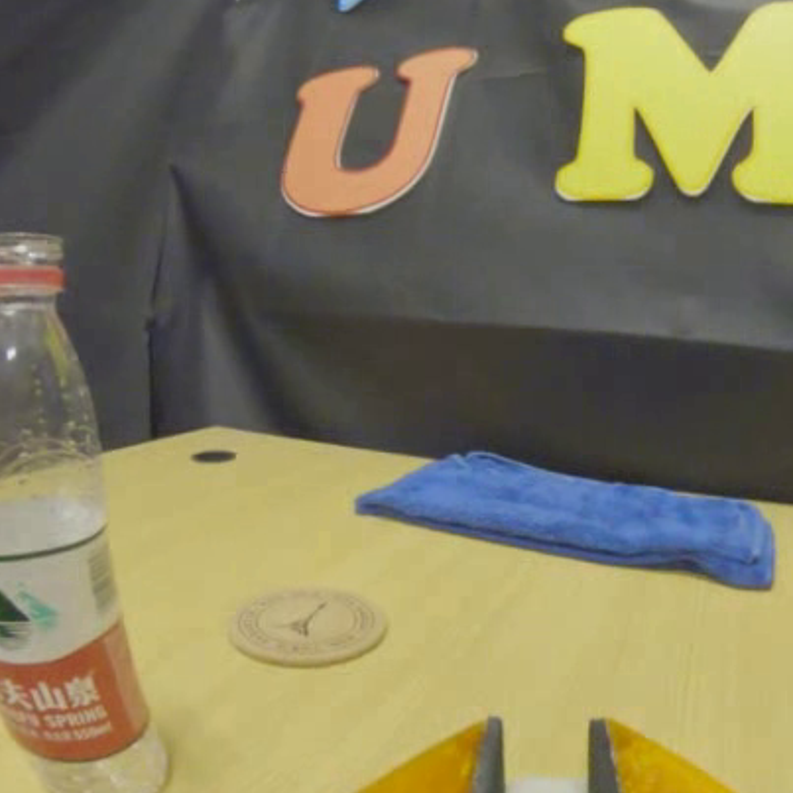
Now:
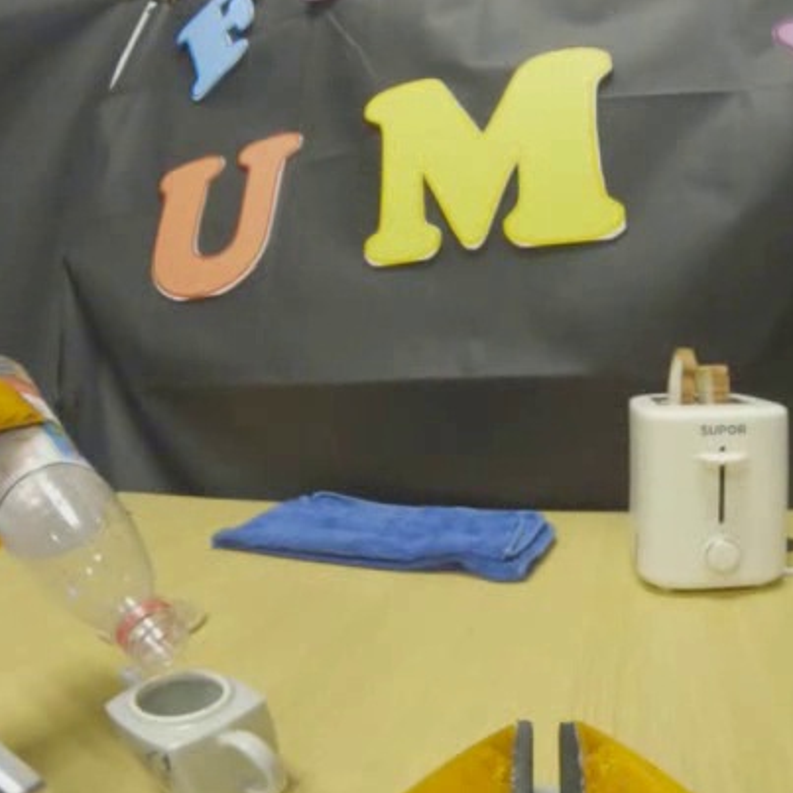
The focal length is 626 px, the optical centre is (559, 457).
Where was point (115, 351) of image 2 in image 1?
[223, 266]
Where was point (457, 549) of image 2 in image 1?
[692, 545]
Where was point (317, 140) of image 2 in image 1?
[497, 59]
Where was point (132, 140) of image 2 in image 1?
[263, 49]
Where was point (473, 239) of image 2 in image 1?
[693, 184]
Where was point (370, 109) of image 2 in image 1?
[570, 30]
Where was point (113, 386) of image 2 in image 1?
[216, 304]
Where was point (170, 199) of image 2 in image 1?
[308, 108]
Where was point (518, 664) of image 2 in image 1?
out of view
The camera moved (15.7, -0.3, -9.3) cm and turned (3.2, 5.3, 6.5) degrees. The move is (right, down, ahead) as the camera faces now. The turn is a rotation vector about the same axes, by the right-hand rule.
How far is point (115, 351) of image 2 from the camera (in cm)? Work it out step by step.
Match in image 1: (223, 266)
Lens distortion: too large to triangulate
Estimated depth ≈ 86.3 cm
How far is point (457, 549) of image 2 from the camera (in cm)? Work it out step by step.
Match in image 1: (692, 545)
Lens distortion: too large to triangulate
Estimated depth ≈ 55.4 cm
